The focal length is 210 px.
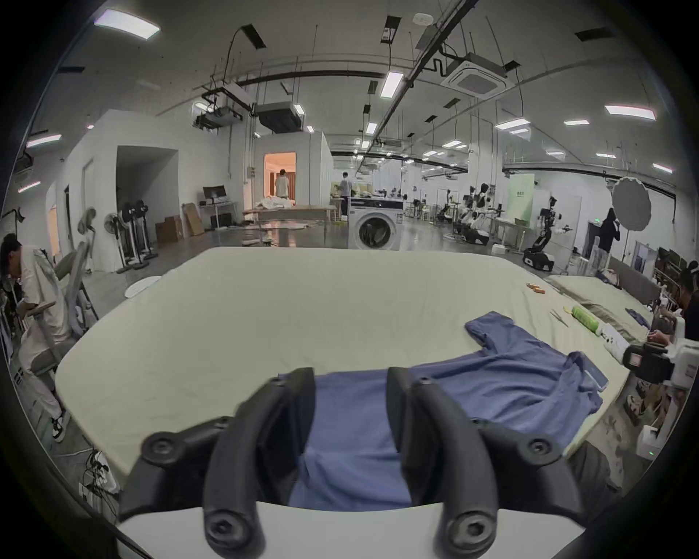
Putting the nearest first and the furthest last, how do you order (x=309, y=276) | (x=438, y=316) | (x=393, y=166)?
(x=438, y=316)
(x=309, y=276)
(x=393, y=166)

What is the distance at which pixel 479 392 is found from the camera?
0.974ft

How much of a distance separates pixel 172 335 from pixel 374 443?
20.09 inches

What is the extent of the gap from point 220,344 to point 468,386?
51.9cm

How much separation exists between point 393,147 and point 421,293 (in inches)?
351.25

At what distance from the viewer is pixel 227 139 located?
189.55 inches

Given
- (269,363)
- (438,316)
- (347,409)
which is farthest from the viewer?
(438,316)

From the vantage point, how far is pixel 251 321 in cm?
47.9

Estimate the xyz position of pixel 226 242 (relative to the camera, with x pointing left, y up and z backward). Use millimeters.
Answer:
(2501, 744, -3654)

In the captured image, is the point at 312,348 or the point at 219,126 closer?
the point at 312,348

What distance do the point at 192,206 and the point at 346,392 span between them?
600.8 cm

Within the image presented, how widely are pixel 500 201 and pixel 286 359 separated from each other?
819.0 centimetres

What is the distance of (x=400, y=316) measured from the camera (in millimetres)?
542

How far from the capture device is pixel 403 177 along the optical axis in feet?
24.40

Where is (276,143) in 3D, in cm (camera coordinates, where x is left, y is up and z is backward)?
(248.0, 459.5, -570.1)

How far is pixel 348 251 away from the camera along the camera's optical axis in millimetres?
1113

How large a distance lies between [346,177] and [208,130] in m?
4.95

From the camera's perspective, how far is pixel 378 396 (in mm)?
308

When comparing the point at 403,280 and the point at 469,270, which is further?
the point at 469,270

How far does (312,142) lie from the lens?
580.0 cm

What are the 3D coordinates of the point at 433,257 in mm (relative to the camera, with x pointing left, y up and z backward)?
(-460, 121, -1078)

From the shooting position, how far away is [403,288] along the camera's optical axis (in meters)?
0.70

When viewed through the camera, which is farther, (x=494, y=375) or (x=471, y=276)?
(x=471, y=276)
